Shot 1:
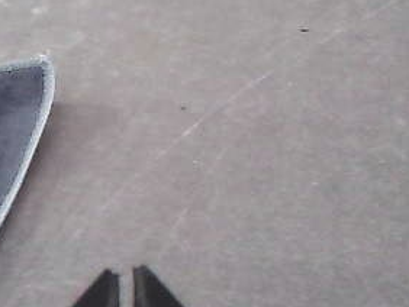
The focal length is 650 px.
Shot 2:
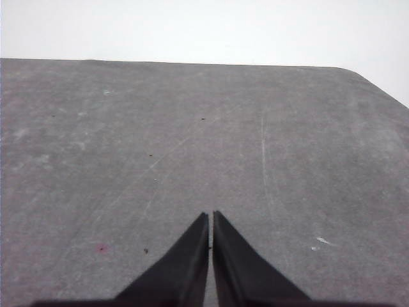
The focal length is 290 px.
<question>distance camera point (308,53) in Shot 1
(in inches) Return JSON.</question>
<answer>{"estimate_in": 16.7}</answer>
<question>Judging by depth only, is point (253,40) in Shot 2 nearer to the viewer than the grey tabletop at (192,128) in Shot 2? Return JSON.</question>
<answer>{"estimate": false}</answer>
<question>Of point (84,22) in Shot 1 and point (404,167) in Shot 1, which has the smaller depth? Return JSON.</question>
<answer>{"estimate": "point (404,167) in Shot 1"}</answer>
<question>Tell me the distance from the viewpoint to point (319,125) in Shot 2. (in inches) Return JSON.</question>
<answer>{"estimate_in": 17.9}</answer>
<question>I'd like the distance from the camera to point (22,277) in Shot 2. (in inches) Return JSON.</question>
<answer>{"estimate_in": 8.6}</answer>
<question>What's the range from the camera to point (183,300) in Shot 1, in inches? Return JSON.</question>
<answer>{"estimate_in": 10.3}</answer>
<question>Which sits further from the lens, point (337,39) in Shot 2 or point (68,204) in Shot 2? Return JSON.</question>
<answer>{"estimate": "point (337,39) in Shot 2"}</answer>
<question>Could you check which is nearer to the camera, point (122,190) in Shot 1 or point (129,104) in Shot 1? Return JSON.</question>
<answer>{"estimate": "point (122,190) in Shot 1"}</answer>
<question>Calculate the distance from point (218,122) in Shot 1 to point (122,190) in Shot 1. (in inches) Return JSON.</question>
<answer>{"estimate_in": 3.0}</answer>
